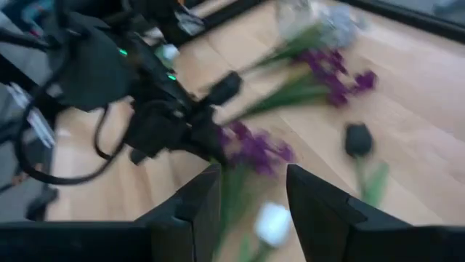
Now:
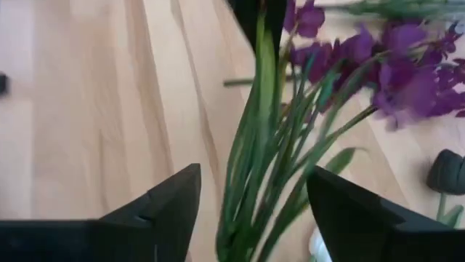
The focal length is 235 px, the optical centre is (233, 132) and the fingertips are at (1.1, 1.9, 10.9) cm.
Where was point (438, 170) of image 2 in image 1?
[348, 140]
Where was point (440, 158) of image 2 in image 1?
[345, 131]
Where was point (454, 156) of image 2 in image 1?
[354, 125]
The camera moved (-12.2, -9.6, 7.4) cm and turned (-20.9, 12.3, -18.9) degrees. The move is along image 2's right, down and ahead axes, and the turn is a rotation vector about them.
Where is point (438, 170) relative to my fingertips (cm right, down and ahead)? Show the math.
In image 1: (348, 140)
Lens distortion: small
Corrected for the turn = (348, 140) rotated by (20.9, -12.3, 18.9) degrees = (299, 84)
Parallax in x = 299 - 438 = -139 px
Pixels from centre = 299 - 233 = 66 px
Depth = (focal length * move right - pixels from centre * move ahead) / parallax = (235 * (-12.2) - 66 * 7.4) / (-139) = (-2867 - 488.4) / (-139) = -3355.4 / (-139) = 24.1 cm
Right of the camera ≈ 21.3 cm
Down from the camera ≈ 4.0 cm
Offset = (right, down, depth) - fingertips = (21.3, 4.0, 24.1) - (1.1, 1.9, 10.9) = (20.2, 2.1, 13.2) cm
Would the fingertips close on that exact spot? no
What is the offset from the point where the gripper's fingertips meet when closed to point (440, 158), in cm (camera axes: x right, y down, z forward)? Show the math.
In image 1: (345, 131)
Lens distortion: small
Corrected for the turn = (345, 131) rotated by (20.9, -12.3, 18.9) degrees = (300, 74)
Parallax in x = 300 - 440 = -140 px
Pixels from centre = 300 - 233 = 67 px
Depth = (focal length * move right - pixels from centre * move ahead) / parallax = (235 * (-12.2) - 67 * 7.4) / (-140) = (-2867 - 495.8) / (-140) = -3362.8 / (-140) = 24.0 cm
Right of the camera ≈ 21.4 cm
Down from the camera ≈ 2.7 cm
Offset = (right, down, depth) - fingertips = (21.4, 2.7, 24.0) - (1.1, 1.9, 10.9) = (20.3, 0.8, 13.1) cm
Would the fingertips close on that exact spot? no
